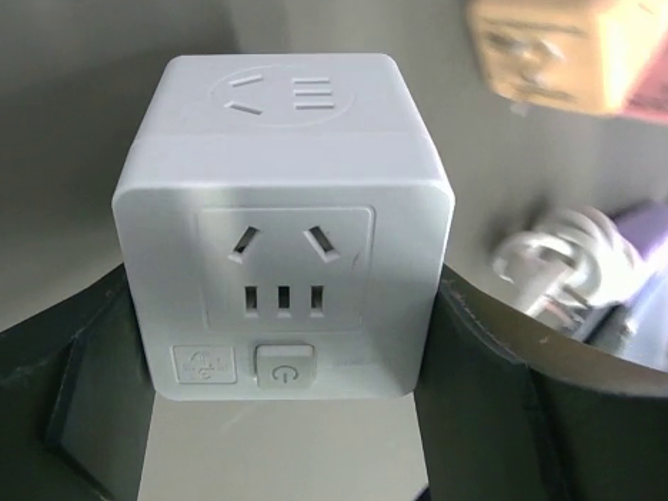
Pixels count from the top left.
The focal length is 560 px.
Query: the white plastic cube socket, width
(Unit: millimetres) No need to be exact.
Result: 60
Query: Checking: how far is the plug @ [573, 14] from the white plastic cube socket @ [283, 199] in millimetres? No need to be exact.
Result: 155
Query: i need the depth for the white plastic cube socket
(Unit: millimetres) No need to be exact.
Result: 97
